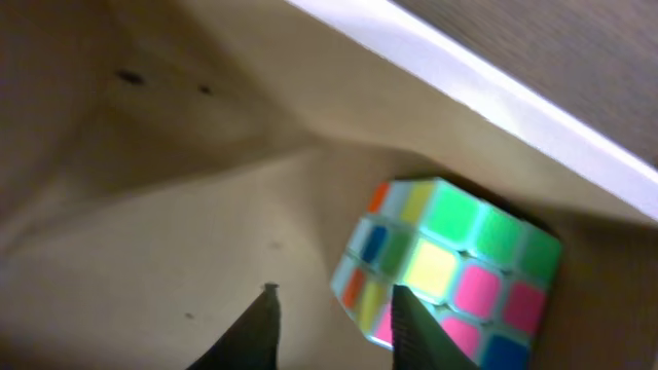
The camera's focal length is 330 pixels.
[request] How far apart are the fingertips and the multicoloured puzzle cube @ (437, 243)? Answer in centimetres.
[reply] Around 4.1 cm.
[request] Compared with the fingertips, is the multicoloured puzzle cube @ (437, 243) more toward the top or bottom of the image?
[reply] Top.
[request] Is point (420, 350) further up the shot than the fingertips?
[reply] No.
